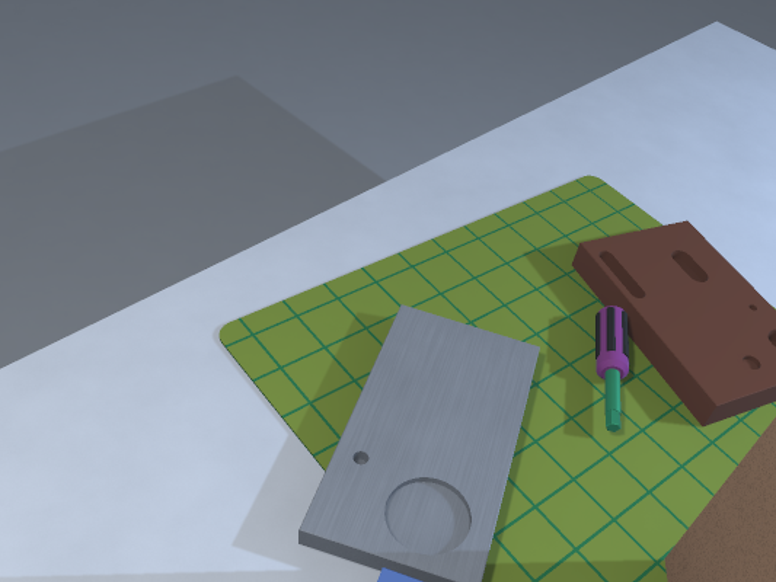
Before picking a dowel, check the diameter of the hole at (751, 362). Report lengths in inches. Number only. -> 0.5
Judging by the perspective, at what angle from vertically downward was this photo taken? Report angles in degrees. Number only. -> 47
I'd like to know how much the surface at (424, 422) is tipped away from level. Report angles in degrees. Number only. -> 0
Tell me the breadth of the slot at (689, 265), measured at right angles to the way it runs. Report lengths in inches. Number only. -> 0.6
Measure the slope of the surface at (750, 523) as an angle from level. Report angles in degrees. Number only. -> 90
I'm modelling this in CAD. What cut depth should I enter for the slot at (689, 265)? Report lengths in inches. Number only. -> 0.3
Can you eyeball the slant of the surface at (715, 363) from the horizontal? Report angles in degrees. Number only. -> 0
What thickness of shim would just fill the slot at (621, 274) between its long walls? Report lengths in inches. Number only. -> 0.4
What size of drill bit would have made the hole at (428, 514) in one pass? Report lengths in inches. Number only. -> 1.7
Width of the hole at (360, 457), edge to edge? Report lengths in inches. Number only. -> 0.3
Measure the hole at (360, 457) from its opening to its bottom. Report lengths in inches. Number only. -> 0.3
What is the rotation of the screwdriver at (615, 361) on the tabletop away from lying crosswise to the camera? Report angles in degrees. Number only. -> 79
